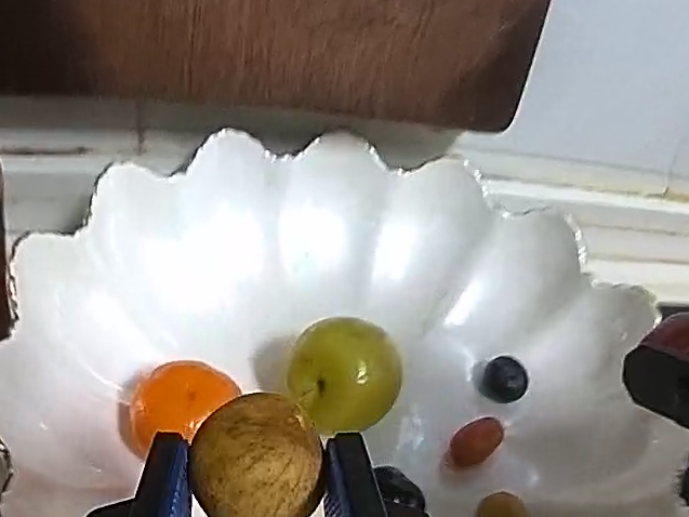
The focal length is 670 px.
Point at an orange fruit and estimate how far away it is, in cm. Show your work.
Location: (181, 397)
Endpoints: (122, 421), (234, 381)
Size in pixels = √((234 - 122)² + (421 - 381)²) = 119 px
Physical size ≈ 4.6 cm
Depth = focal length · physical size / size in pixels = 670 · 4.6 / 119 = 25.9 cm
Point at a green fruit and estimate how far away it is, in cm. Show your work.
Location: (346, 372)
Endpoints: (302, 332), (385, 414)
Size in pixels = √((385 - 302)² + (414 - 332)²) = 117 px
Physical size ≈ 4.8 cm
Depth = focal length · physical size / size in pixels = 670 · 4.8 / 117 = 27.5 cm
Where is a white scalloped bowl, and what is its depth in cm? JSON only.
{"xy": [373, 229], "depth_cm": 34.8}
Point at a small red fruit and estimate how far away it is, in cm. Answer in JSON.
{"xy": [476, 442], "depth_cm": 26.6}
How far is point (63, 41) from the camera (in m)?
0.277
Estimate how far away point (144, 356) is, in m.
0.292
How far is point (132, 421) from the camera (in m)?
0.249
